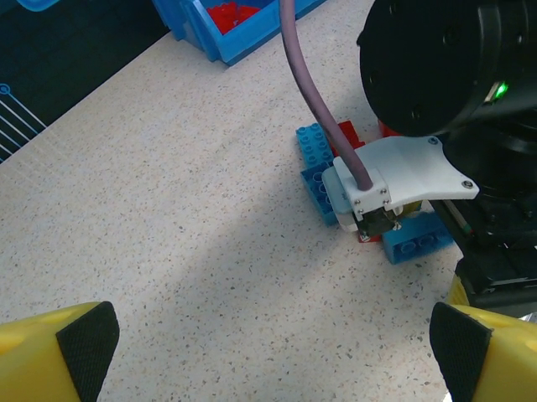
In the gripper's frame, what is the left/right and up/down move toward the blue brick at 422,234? Right by 0.128 m, down by 0.080 m
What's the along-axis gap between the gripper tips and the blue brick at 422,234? 0.170 m
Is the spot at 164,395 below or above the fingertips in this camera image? Below
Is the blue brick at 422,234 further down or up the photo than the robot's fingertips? Up
